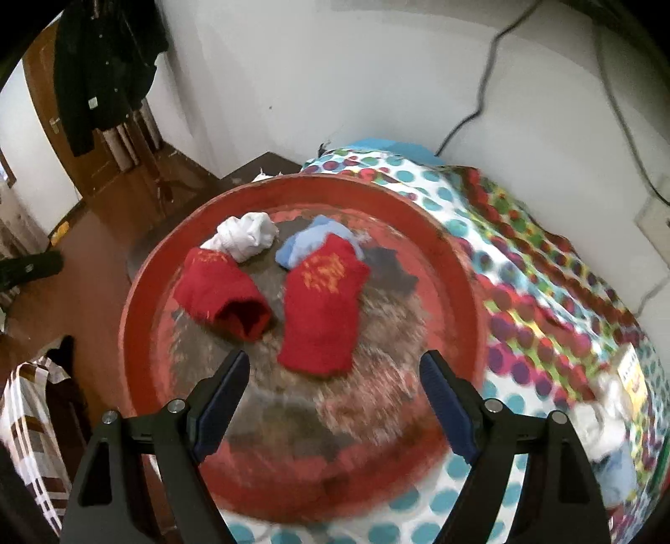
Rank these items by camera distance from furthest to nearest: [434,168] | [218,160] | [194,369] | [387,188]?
[218,160]
[434,168]
[387,188]
[194,369]

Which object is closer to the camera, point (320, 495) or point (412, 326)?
point (320, 495)

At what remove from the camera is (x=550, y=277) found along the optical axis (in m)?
0.233

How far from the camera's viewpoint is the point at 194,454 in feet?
0.168

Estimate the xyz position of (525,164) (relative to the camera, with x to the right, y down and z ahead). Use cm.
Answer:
(24.6, -15.4, 23.7)

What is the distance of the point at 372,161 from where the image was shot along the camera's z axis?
305mm

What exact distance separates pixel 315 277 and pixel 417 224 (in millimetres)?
133

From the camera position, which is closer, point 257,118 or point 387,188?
point 387,188

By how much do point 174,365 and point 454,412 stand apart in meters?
0.232

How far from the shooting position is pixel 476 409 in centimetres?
6.6

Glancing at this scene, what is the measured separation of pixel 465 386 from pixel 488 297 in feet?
0.607

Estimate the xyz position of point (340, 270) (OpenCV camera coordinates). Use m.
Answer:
(0.004, -0.009, 0.164)

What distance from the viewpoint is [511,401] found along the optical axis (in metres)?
0.171

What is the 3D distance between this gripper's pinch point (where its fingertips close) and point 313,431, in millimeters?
88

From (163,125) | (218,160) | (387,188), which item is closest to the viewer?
(387,188)

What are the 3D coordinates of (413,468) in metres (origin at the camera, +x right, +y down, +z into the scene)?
(0.049, 0.116, 0.126)

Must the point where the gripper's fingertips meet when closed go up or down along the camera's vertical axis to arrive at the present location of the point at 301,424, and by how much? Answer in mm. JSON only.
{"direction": "down", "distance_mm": 71}

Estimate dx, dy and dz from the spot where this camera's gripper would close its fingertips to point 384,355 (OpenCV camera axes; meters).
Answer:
(0.040, 0.022, 0.074)

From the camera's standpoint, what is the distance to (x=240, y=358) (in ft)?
0.314

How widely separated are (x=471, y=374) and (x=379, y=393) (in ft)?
0.237

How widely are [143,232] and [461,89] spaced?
160.7 cm

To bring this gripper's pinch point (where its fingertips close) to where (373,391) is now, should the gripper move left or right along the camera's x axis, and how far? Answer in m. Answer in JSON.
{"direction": "right", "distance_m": 0.029}

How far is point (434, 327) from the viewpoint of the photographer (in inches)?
8.38

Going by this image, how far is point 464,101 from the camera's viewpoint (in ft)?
0.781

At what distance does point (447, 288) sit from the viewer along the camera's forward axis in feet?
0.730

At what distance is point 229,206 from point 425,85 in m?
0.307

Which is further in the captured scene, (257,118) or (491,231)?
(257,118)
